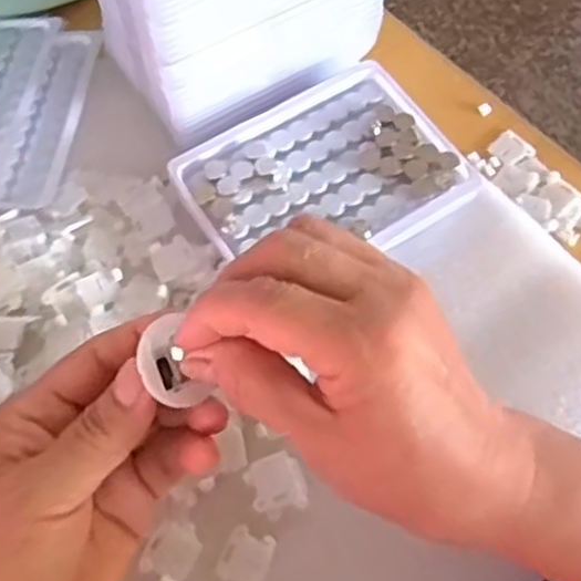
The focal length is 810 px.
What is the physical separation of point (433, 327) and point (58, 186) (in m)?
0.231

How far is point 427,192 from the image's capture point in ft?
1.303

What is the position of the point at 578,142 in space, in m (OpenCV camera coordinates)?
(0.472, -0.243, 1.285)

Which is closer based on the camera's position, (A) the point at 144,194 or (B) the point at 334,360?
(B) the point at 334,360

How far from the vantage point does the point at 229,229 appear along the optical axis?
0.387m

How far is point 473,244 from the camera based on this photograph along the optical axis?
0.396 metres

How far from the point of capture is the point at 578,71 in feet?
4.456

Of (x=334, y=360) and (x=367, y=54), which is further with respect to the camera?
(x=367, y=54)

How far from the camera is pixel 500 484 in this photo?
274mm

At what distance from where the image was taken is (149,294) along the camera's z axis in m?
0.388

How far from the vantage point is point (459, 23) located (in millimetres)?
1394

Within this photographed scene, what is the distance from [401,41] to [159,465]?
0.910 feet

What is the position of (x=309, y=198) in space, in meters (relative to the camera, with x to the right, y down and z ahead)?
(0.010, -0.046, 0.398)

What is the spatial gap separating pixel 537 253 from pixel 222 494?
18.7cm

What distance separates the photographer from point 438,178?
0.396 meters

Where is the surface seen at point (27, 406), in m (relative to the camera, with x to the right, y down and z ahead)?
(-0.094, 0.040, 0.302)

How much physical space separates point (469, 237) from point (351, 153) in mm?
73

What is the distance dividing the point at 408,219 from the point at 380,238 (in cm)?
1.9

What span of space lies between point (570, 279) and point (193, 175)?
0.193 m

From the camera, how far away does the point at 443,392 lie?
0.865 ft
